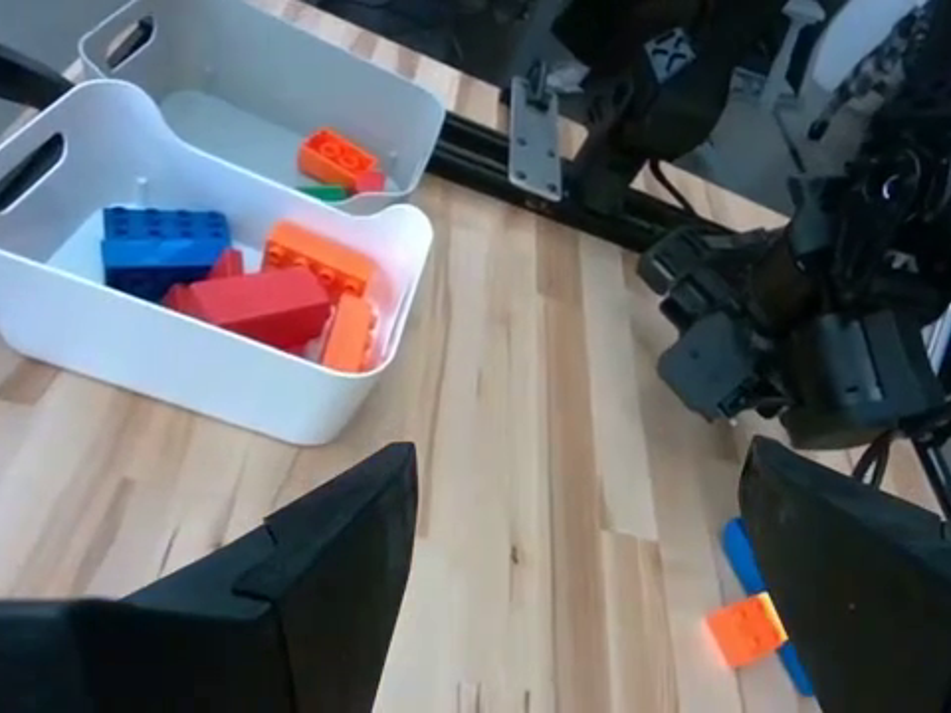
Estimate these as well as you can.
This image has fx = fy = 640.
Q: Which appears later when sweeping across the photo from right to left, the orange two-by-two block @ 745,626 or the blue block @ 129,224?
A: the blue block
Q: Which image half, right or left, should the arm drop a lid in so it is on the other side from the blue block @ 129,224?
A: right
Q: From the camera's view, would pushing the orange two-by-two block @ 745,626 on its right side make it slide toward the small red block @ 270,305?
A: yes
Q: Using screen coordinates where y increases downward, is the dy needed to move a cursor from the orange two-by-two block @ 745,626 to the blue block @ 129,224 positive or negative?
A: negative
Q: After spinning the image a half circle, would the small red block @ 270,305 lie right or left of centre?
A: right
